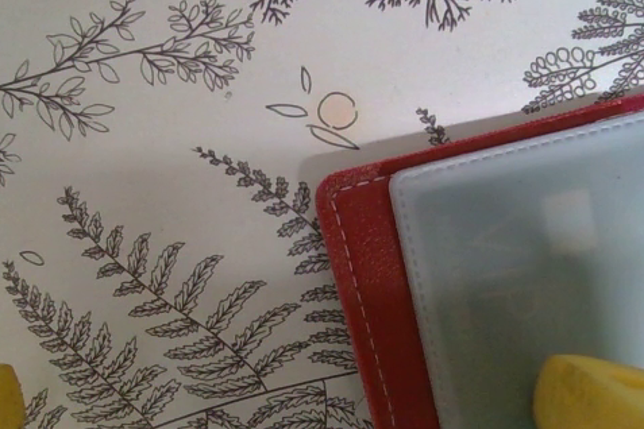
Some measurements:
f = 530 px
> Determine the lateral and vertical displacement of the end effector required to align it with the red card holder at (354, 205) in the end effector's frame. Answer in millimeters.
14 to the right and 27 up
> What depth would a depth sensor at the camera report for the red card holder, in millimeters? Just the number.
97
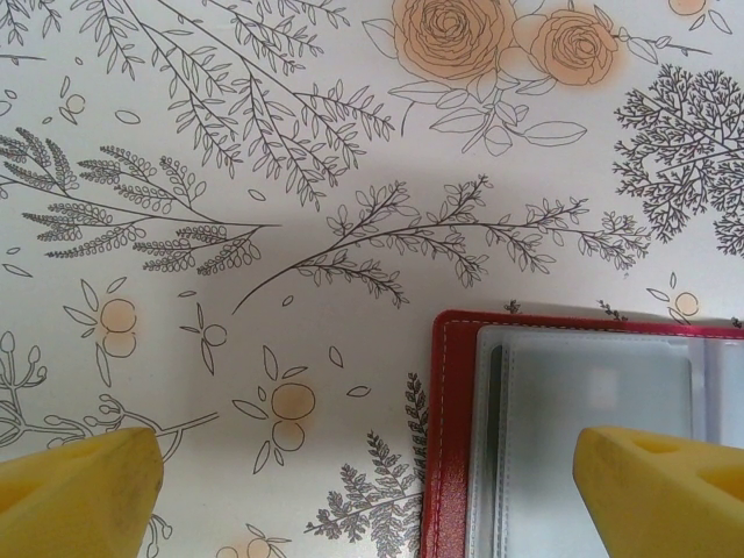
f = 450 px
> What depth would a depth sensor at the camera report for the red card holder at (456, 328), in millimeters? Just the number.
138
